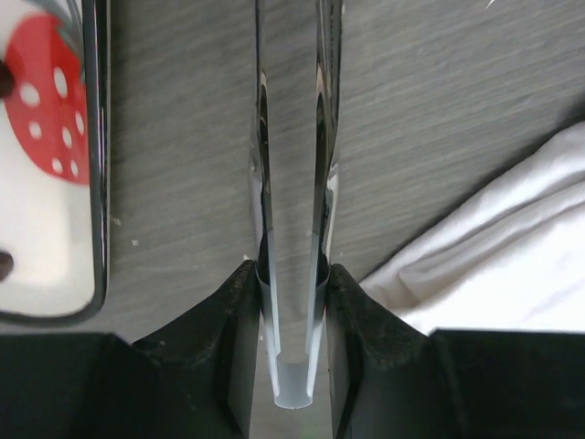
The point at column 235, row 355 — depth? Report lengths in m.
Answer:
0.085m
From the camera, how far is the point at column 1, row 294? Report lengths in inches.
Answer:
8.3in
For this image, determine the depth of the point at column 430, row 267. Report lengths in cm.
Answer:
19.3cm
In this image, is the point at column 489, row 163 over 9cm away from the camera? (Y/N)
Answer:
Y
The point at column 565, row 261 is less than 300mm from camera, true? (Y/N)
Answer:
Y
